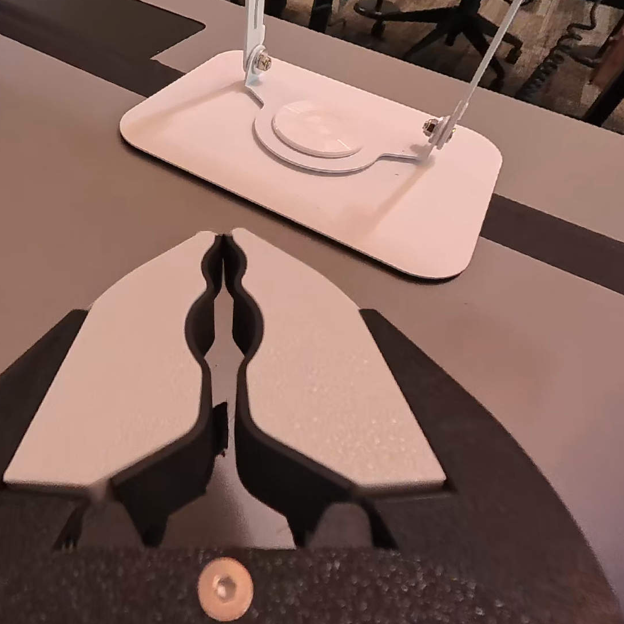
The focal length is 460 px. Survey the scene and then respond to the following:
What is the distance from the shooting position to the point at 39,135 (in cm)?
24.8

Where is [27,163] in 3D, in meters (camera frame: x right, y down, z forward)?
(-0.165, -0.086, 0.233)

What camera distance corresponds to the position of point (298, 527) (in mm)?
79

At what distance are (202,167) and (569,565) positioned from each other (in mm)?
245

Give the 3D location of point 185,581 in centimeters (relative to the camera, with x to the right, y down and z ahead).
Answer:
(-1.4, 2.9, 5.2)

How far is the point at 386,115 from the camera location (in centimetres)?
33.7

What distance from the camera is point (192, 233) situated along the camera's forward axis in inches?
9.18

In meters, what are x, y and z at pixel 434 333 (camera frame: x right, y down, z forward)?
(0.054, 0.008, 0.233)

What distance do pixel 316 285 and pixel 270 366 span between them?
2.8 centimetres

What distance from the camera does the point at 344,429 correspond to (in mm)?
76

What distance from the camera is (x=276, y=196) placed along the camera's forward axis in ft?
0.85

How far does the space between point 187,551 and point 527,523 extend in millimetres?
44

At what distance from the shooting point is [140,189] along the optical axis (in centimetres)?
24.2

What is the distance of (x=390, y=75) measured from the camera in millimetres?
389

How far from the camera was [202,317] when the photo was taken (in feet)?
0.31
